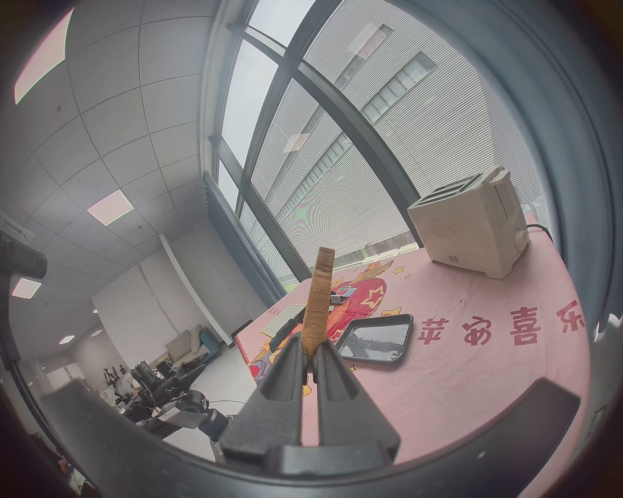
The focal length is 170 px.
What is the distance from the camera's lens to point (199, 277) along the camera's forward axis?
3.494 meters

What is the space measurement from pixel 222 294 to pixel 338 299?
3.945 metres

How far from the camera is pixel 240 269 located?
12.462ft

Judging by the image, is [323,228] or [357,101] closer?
[357,101]

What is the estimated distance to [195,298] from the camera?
3.054 meters

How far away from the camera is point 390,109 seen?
52.8cm

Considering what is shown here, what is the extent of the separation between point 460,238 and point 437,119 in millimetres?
546

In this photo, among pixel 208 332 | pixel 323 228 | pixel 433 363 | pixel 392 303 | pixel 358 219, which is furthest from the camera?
pixel 208 332

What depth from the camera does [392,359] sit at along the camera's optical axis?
0.217 metres

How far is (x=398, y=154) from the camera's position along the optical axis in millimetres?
630

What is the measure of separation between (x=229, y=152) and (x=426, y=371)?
2.549m

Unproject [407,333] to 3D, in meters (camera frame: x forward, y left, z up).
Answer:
(0.235, -0.156, -0.140)

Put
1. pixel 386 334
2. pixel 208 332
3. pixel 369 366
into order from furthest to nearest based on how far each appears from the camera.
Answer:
pixel 208 332, pixel 386 334, pixel 369 366

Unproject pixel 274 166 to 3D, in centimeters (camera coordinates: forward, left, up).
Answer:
(129.6, 30.6, 68.8)

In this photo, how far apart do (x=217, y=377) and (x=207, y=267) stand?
246.6 cm

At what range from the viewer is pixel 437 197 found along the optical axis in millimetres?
277

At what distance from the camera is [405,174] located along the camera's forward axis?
65.4cm

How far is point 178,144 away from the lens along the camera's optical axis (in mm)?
1544

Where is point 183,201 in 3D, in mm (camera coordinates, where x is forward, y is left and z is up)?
(2626, 2404, 884)

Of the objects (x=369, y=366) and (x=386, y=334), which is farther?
(x=386, y=334)

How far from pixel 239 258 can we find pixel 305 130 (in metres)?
2.795

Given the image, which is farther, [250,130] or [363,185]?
[250,130]

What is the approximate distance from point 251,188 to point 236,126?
740mm
